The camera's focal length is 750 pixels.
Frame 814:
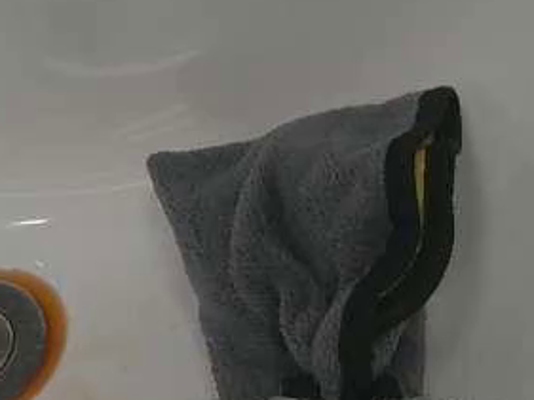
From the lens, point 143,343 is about 26.6 cm away.
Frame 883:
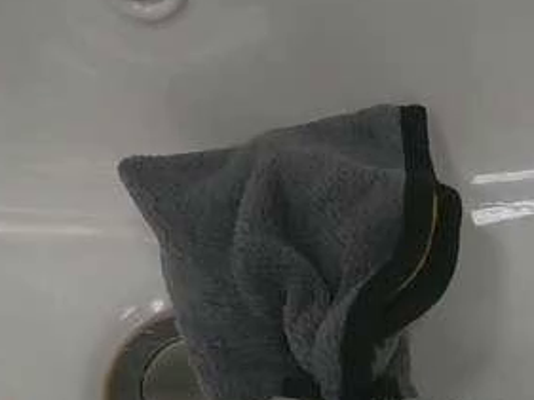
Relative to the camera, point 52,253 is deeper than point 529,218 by 3.8 cm.
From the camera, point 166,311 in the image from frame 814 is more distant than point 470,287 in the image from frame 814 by 3.6 cm.
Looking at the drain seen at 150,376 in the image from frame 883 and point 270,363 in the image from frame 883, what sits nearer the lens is point 270,363 in the image from frame 883.
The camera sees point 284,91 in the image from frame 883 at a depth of 23.3 cm.
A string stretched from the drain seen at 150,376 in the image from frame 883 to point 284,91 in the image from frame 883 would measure 10.9 cm.
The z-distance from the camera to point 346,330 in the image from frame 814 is 17.3 cm.
